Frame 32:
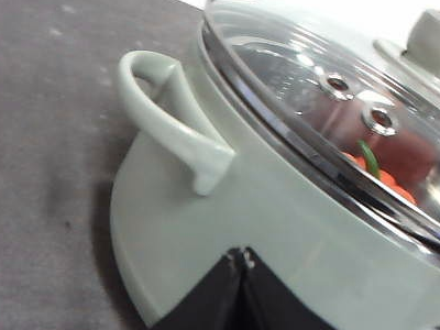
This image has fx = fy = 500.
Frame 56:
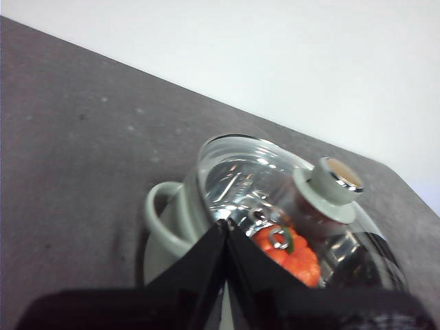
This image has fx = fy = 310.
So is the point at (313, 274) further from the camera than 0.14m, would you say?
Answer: yep
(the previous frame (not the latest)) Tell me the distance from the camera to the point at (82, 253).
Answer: approximately 0.28m
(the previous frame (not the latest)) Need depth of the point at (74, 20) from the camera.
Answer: approximately 0.53m
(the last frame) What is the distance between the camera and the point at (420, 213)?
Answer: approximately 0.95m
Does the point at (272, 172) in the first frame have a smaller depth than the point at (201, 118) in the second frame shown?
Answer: yep
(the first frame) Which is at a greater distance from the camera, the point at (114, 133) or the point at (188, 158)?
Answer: the point at (114, 133)
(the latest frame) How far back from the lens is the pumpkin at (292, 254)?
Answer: approximately 0.31m
